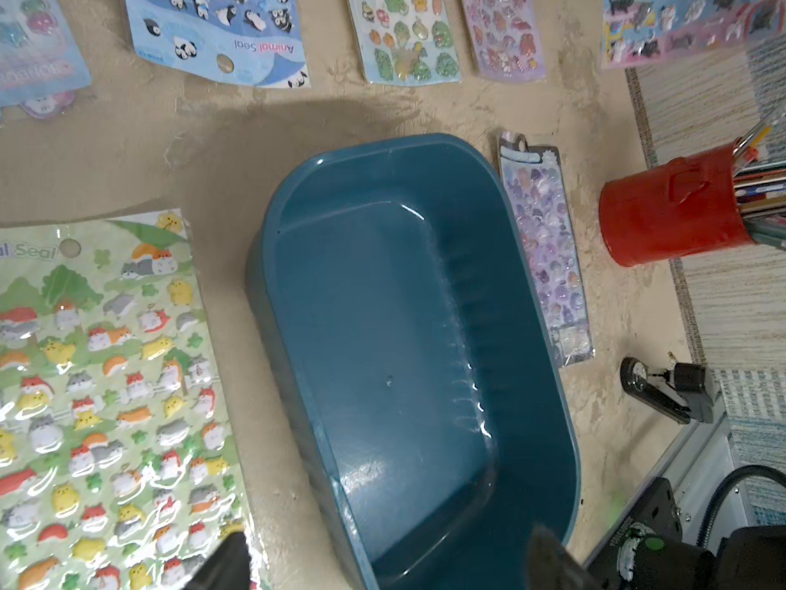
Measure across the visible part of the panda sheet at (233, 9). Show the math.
Real span ≈ 9.3 cm
Edge pixels: (127, 9), (297, 9)
Span in pixels = 297 − 127 = 170 px
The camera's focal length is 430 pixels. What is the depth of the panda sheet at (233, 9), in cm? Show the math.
Depth = focal length × real span / span in pixels = 430 × 9.3 / 170 = 23.5 cm
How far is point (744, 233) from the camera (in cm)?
36.8
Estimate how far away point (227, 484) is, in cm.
21.5
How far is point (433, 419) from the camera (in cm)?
29.4
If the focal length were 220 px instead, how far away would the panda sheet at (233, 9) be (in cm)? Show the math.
Depth = focal length × real span / span in pixels = 220 × 9.3 / 170 = 12.0 cm
